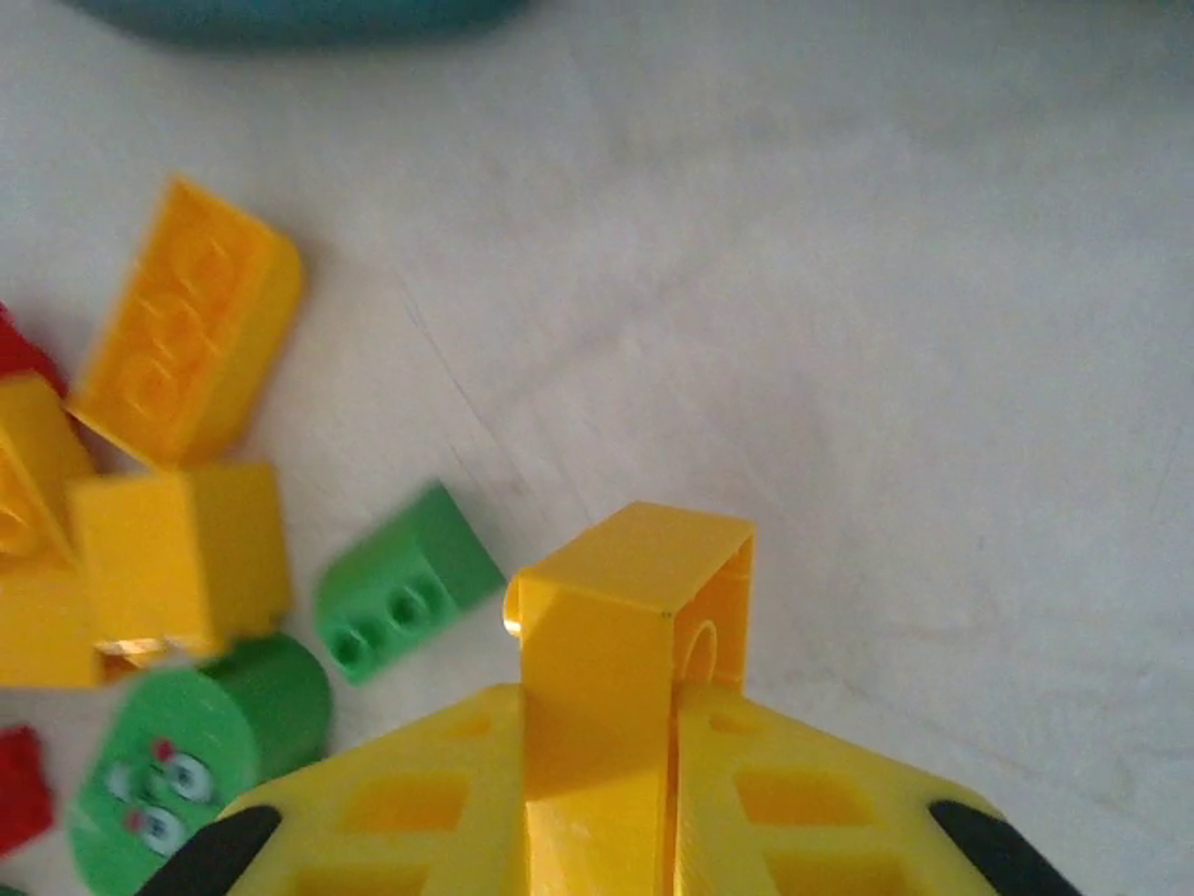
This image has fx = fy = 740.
Q1. Next: overall length of the yellow brick located at <193, 340>. Answer in m. A rough figure will do. Just the number.
A1. 0.06

Q2. How far does the green lego located at <403, 583> lie from the point of view of this shot? Answer in m. A rough figure will do. Just the number.
A2. 0.15

Q3. Hey, how wide's the green lego located at <403, 583>? Answer in m. A rough figure will do. Just the number.
A3. 0.04

Q4. How much distance separates the camera from the yellow brick located at <193, 340>? Answer in m. A rough figure will do. Just the number.
A4. 0.17

